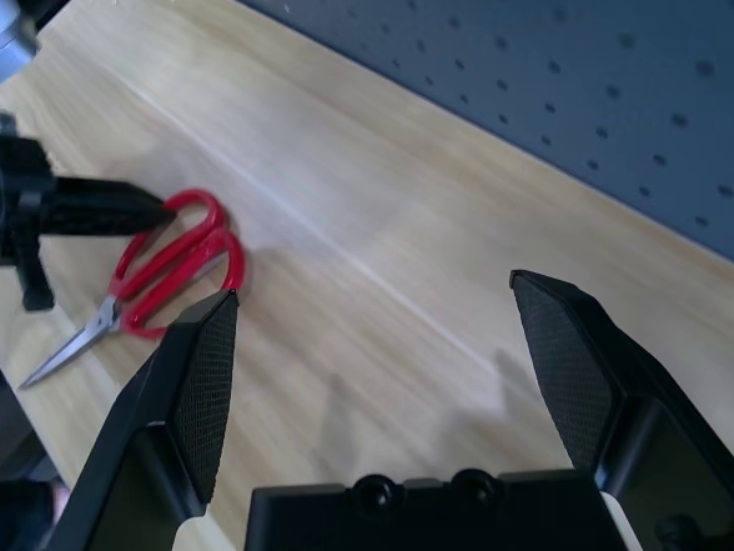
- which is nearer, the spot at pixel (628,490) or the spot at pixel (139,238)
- The spot at pixel (628,490) is closest.
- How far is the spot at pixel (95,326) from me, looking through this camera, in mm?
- The spot at pixel (95,326) sits about 273 millimeters away.
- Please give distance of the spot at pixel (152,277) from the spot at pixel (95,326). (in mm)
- They're about 43 millimeters apart.
